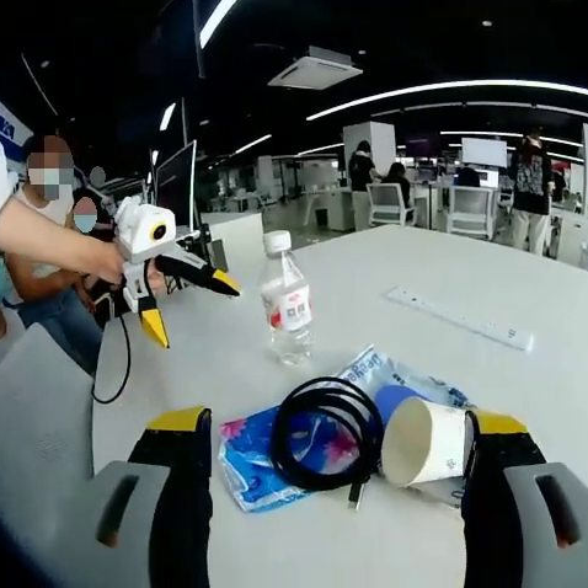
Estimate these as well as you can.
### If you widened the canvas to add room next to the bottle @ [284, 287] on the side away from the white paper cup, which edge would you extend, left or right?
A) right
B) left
B

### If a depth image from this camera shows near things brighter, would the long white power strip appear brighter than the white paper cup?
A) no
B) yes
A

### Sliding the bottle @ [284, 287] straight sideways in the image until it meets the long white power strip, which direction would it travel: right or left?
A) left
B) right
B

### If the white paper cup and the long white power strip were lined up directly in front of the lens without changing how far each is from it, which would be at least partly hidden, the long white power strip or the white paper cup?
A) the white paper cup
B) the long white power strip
B

